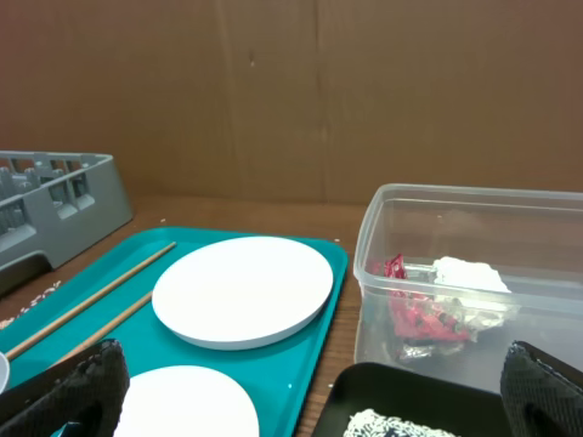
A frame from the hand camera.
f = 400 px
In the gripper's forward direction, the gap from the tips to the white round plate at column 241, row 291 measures 27.7 centimeters.
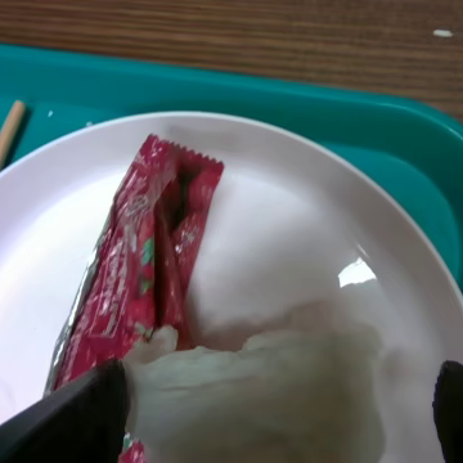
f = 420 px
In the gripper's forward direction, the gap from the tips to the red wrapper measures 4.2 centimeters.
